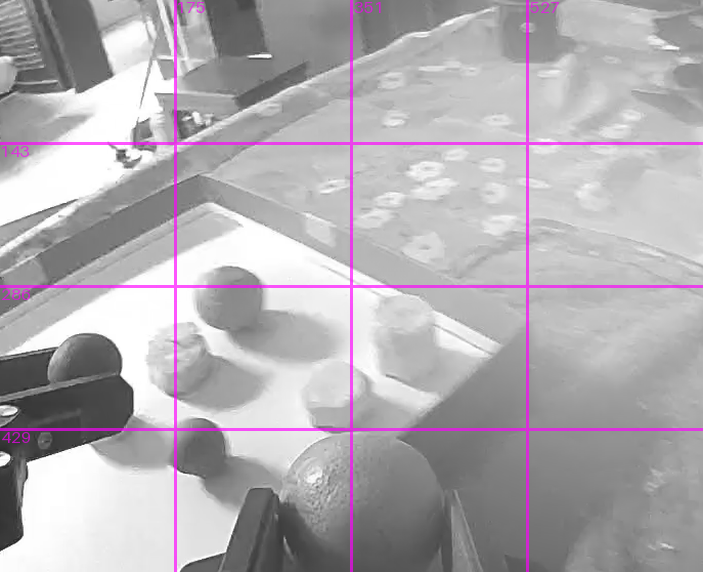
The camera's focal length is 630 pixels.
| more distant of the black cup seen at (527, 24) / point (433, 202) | the black cup seen at (527, 24) |
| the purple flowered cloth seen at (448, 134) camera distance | 44.7 centimetres |
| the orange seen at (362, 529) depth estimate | 10.4 centimetres |
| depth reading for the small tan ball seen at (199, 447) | 21.4 centimetres |
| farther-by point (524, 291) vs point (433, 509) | 17.8 centimetres |
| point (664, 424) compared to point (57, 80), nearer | point (664, 424) |
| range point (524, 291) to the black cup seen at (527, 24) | 35.1 centimetres |
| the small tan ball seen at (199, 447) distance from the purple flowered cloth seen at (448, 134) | 31.2 centimetres |
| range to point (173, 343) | 26.4 centimetres |
